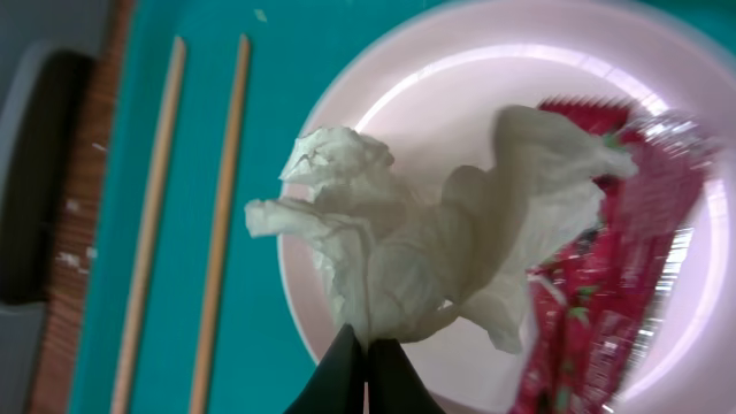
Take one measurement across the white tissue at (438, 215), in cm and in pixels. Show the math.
True size: about 7.9 cm
Edge pixels: (312, 133), (525, 271)
Size in the image = sqrt((525 - 312)^2 + (271 - 133)^2) = 254 px
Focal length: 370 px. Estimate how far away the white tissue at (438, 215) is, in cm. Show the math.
Depth = focal length * true size / size in the image = 370 * 7.9 / 254 = 11.5 cm
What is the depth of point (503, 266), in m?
0.108
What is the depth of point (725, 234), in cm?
13.0
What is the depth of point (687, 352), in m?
0.131
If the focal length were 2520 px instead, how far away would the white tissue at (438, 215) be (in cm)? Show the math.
Depth = focal length * true size / size in the image = 2520 * 7.9 / 254 = 78.4 cm
